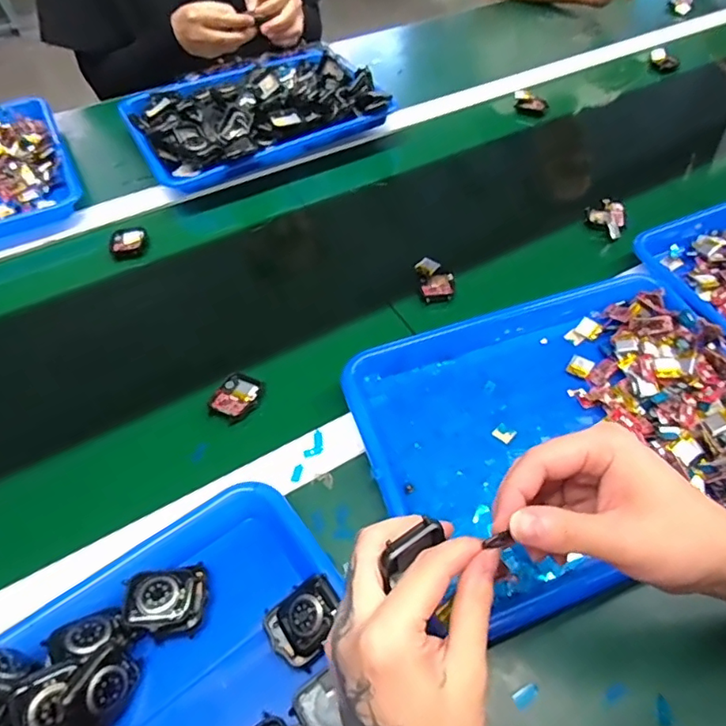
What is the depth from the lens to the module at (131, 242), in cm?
63.6
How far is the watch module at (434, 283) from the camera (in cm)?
58.5
